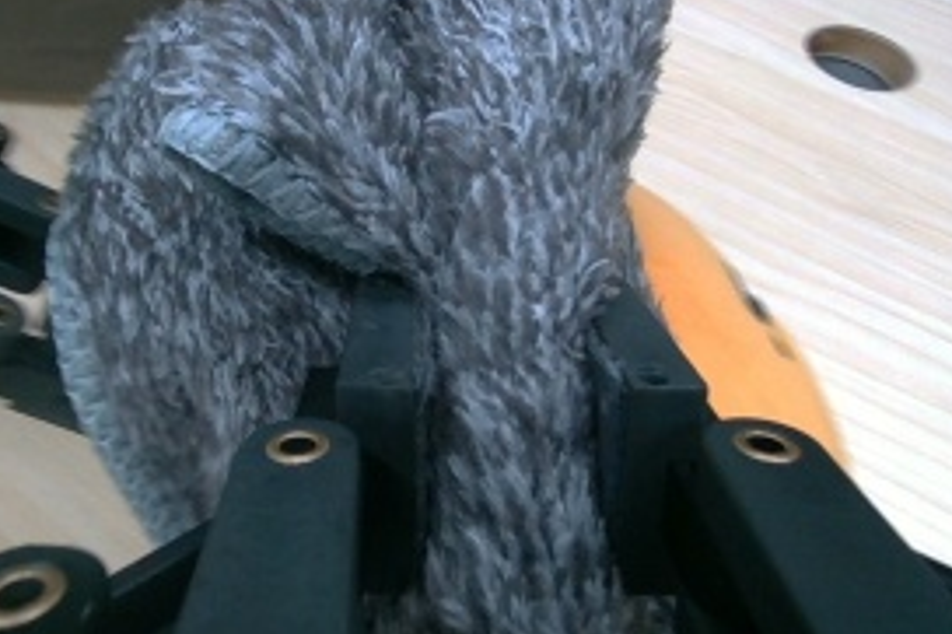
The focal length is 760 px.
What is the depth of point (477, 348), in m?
0.08
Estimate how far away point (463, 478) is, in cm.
7.8
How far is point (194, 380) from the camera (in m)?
0.09
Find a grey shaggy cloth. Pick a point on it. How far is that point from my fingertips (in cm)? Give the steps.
Where the fingertips would meet: pixel (481, 334), depth: about 11.2 cm
Grey shaggy cloth: pixel (376, 120), depth: about 9.2 cm
Forward = object depth - fingertip depth = 9.2 - 11.2 = -2.0 cm
Right of the fingertips: about -1.4 cm
Down from the fingertips: about -2.7 cm
Distance = sqrt(forward^2 + right^2 + down^2) = sqrt((-2.0)^2 + (-1.4)^2 + (-2.7)^2) = 3.6 cm
